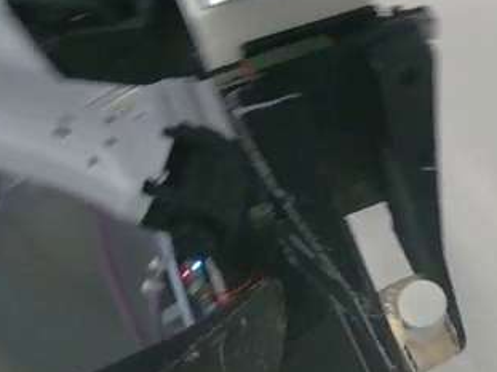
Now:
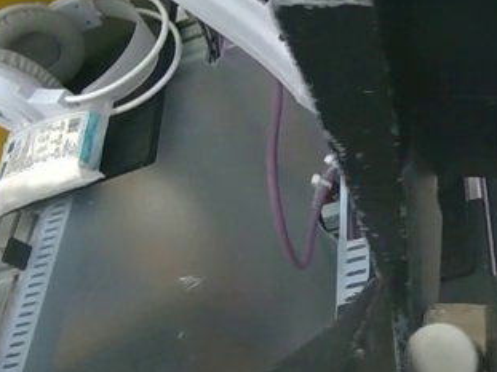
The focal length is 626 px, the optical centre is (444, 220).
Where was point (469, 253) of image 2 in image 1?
[312, 305]
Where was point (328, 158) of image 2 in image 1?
[153, 264]
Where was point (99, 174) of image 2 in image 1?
out of view
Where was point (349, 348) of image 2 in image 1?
on the gripper
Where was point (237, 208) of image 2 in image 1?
[69, 342]
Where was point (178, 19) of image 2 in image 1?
out of view
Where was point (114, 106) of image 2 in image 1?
out of view
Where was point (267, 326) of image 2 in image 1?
out of view
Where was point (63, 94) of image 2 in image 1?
out of view
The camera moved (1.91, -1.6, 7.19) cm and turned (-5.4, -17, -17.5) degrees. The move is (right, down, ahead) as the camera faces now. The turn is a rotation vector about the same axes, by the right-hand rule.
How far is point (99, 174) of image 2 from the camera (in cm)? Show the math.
In image 1: out of view, so can't triangulate
Estimated depth ≈ 64.9 cm
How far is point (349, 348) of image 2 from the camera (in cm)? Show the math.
In image 1: it moves with the camera, so can't triangulate
Estimated depth ≈ 9.9 cm
